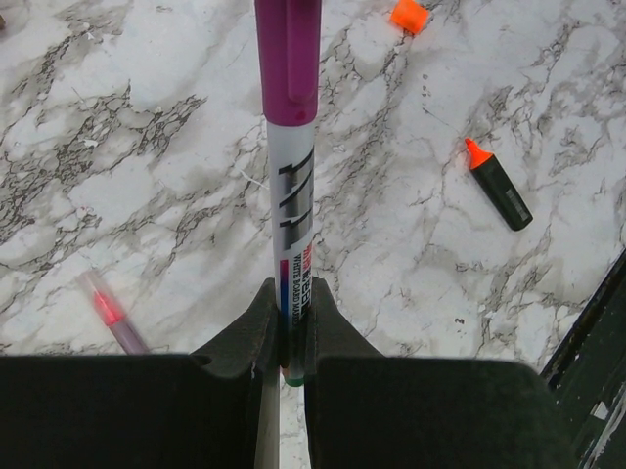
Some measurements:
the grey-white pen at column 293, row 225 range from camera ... 9 cm
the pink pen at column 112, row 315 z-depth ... 26 cm
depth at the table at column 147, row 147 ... 29 cm
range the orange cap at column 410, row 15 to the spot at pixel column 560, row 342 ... 34 cm
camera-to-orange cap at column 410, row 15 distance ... 36 cm
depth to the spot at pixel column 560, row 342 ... 36 cm
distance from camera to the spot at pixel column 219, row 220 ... 29 cm
